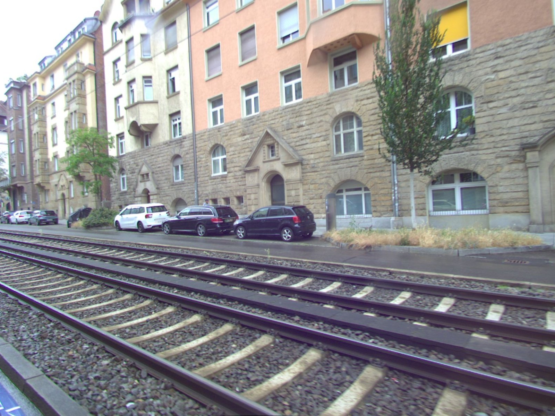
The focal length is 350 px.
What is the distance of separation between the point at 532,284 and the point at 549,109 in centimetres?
593

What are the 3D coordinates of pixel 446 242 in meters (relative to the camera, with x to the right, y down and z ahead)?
(4.78, 0.95, 10.12)

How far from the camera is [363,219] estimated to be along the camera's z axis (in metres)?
16.6

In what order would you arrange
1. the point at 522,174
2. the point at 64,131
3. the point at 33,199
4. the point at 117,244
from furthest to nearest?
the point at 33,199, the point at 64,131, the point at 117,244, the point at 522,174

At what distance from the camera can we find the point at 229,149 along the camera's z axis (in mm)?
22039

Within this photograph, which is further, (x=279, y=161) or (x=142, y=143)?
(x=142, y=143)

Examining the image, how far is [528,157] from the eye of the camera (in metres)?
12.7

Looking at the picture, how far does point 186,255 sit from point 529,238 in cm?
1016

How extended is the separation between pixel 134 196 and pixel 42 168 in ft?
68.4

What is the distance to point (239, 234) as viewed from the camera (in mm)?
15341

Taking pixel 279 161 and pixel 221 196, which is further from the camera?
pixel 221 196

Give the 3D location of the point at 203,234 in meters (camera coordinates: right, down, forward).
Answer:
(-3.65, 1.26, 16.75)

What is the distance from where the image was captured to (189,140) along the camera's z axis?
80.4ft

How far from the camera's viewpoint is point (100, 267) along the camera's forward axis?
27.7 feet

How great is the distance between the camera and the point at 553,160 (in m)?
12.4

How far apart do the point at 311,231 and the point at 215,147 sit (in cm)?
1166

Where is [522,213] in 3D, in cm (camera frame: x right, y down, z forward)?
(879, 18, 1293)

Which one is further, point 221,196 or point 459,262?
point 221,196

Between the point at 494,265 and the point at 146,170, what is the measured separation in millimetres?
24792

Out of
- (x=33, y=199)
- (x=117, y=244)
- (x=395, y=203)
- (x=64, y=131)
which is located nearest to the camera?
(x=117, y=244)

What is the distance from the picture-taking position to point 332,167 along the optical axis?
57.5 feet

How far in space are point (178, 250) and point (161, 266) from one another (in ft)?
6.69

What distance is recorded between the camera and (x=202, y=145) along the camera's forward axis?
23648mm
